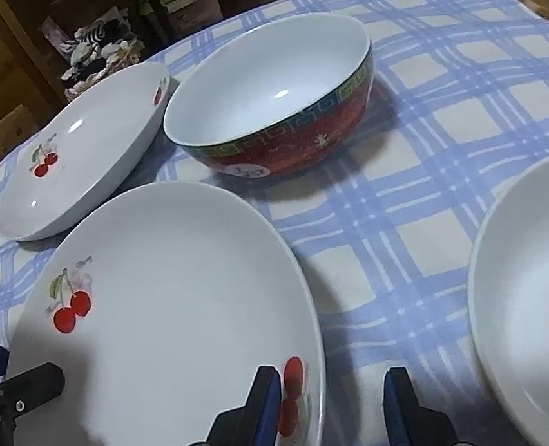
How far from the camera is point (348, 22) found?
7.48 inches

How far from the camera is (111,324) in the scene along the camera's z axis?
0.615 ft

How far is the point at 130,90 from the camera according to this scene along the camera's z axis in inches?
13.29

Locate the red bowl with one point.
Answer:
(279,108)

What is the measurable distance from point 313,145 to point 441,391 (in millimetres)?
114

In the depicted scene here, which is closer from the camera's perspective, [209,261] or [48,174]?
[209,261]

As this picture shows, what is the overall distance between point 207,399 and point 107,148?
0.767ft

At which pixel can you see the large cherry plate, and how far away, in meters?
[166, 327], 0.172 meters

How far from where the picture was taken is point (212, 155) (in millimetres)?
174

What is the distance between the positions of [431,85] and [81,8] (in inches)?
58.27

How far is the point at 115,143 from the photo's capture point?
12.00 inches

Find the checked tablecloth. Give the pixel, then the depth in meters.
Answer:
(462, 63), 0.214 meters

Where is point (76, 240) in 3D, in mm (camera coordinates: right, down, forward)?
(-108, 6, 197)

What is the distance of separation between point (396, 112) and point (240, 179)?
0.306 feet

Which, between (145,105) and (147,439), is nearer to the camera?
(147,439)

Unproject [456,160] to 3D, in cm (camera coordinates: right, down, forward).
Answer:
(8.6, -3.2, 17.6)

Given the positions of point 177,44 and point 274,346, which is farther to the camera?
point 177,44

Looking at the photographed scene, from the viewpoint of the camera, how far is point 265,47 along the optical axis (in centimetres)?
22.4

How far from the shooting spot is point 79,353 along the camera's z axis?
0.18 meters

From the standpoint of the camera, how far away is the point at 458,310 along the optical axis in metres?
0.14
